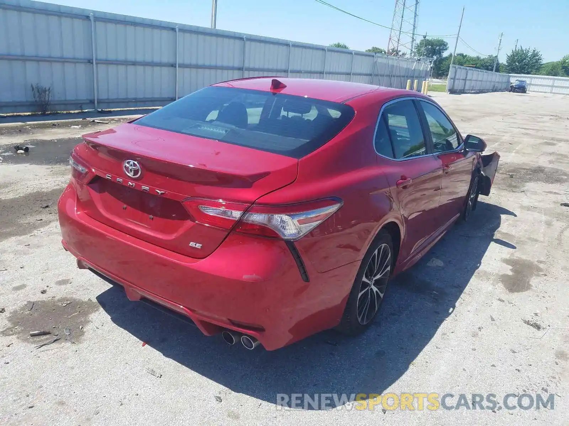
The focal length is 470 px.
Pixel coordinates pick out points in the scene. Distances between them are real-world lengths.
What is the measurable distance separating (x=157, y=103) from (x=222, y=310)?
15255 millimetres

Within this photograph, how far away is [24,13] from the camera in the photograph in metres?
12.0

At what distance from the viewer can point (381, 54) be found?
30.8 m

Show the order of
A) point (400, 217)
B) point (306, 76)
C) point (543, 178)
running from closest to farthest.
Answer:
point (400, 217), point (543, 178), point (306, 76)

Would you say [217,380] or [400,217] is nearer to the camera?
[217,380]

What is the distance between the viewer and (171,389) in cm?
268

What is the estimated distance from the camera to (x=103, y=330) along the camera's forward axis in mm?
3166

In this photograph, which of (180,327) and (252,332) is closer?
(252,332)

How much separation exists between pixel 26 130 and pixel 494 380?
10.3 meters

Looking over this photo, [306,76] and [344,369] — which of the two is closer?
[344,369]

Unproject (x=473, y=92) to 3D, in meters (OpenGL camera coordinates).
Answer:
(20.77, 13.20, -51.66)

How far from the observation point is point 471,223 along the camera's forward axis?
6.23m

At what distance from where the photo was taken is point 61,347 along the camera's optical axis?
2.96 meters

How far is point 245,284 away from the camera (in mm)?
2357

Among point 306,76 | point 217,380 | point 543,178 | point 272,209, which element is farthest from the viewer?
point 306,76

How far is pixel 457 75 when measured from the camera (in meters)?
46.2

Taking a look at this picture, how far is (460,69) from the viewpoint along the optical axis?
153 feet

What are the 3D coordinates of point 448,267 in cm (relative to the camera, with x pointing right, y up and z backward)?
(166, -55, -475)

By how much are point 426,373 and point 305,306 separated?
104 centimetres

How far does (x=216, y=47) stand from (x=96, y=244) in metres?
16.6

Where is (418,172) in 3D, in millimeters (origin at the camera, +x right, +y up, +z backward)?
(1072, 325, -3762)

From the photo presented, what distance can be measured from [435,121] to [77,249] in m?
3.38

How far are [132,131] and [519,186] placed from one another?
302 inches
